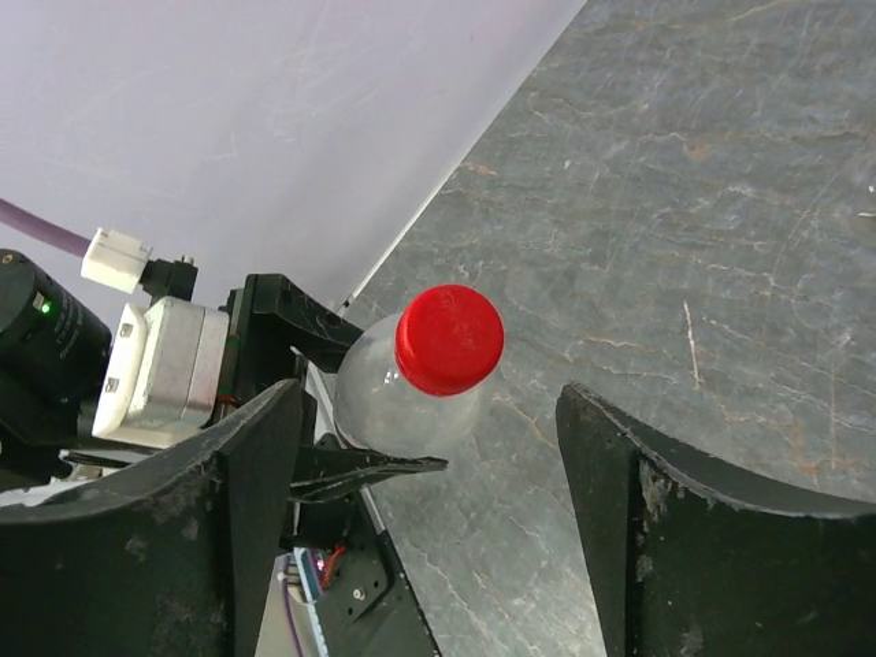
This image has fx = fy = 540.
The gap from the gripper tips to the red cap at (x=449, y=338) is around 2 cm.
